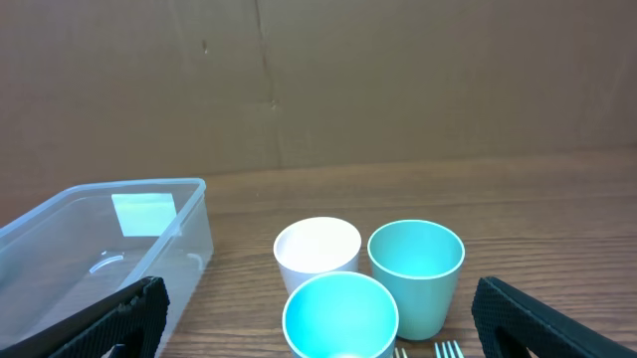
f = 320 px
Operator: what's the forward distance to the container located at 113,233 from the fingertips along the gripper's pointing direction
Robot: About 28 cm.
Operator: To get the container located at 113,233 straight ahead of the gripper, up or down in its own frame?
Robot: It's down.
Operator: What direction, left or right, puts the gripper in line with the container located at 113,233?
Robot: I'm going with left.
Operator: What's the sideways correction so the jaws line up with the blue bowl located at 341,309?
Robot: It's 2 cm right.
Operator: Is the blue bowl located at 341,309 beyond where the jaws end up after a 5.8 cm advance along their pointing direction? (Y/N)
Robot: Y.
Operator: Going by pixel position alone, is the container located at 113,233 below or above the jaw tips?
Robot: In the frame, the container located at 113,233 is above the jaw tips.
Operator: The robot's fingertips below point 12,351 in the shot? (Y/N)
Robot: N.
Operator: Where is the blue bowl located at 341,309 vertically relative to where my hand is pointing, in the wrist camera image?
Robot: 13 cm down relative to the gripper axis.
